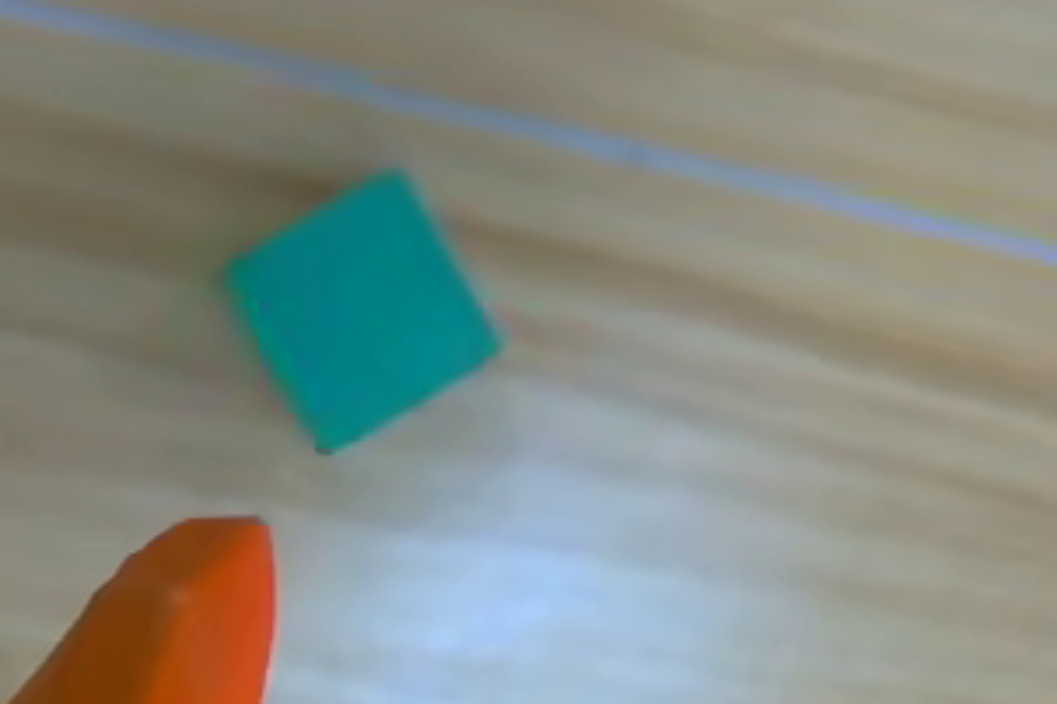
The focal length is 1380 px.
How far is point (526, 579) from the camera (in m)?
0.313
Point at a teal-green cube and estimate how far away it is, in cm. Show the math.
Location: (358, 302)
Endpoints: (305, 217), (415, 404)
Size in pixels = √((415 − 305)² + (404 − 217)²) = 217 px
Actual size ≈ 4.0 cm
Distance = focal length × actual size ÷ size in pixels = 1380 × 4.0 ÷ 217 = 25.4 cm
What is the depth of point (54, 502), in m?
0.292
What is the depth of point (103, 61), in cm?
27.9
